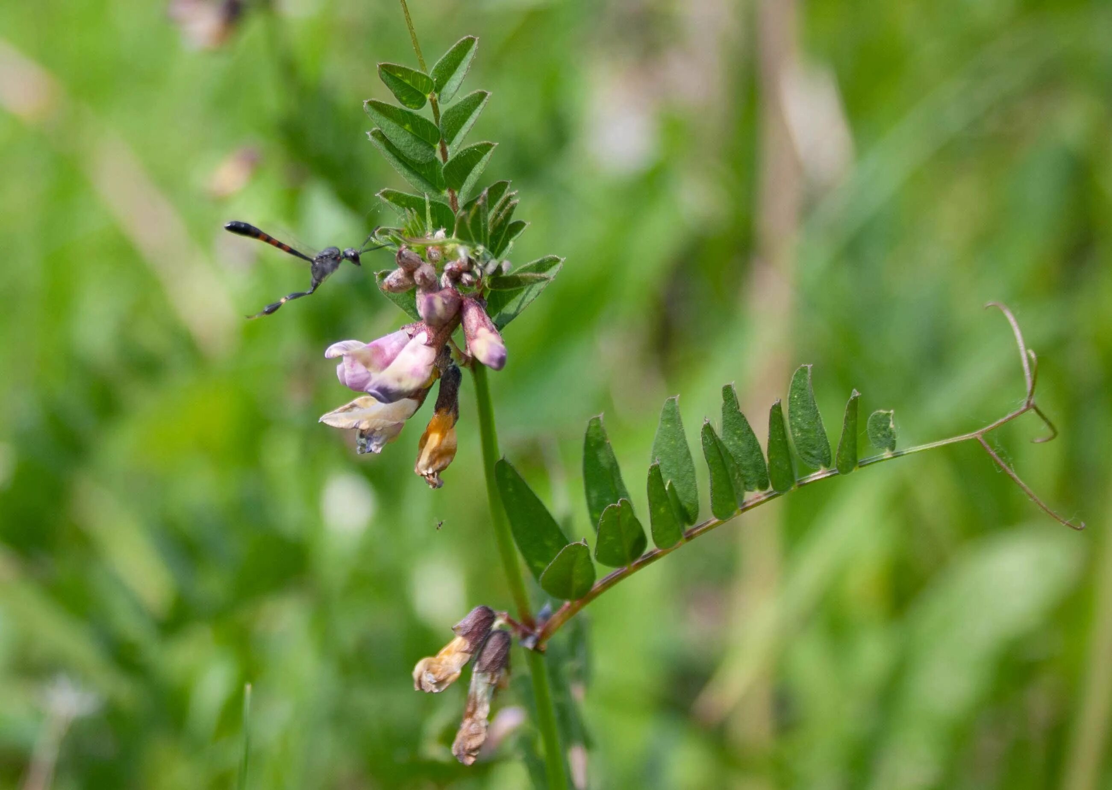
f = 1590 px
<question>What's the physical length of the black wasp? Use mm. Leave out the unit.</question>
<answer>15</answer>
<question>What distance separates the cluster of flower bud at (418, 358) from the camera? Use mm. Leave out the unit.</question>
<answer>150</answer>
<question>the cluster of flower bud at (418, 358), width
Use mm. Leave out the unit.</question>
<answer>21</answer>
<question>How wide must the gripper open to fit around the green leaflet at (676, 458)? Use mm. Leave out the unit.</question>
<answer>4</answer>
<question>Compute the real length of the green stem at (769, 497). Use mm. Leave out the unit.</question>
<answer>56</answer>
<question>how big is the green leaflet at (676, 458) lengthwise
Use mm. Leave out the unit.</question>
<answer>13</answer>
